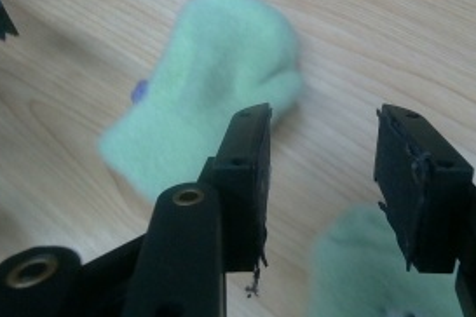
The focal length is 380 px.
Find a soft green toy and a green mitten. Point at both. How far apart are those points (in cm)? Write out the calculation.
Soft green toy: pixel (368, 296), depth ≈ 13.8 cm
Green mitten: pixel (224, 72), depth ≈ 18.0 cm
Offset across the image ≈ 10.6 cm
Depth offset = 18.0 - 13.8 = 4.2 cm
Straight-line distance = √(offset across the image² + depth offset²) = √(10.6² + 4.2²) = 11.4 cm
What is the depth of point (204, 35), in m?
0.188
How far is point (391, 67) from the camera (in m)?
0.205
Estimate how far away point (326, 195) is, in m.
0.178
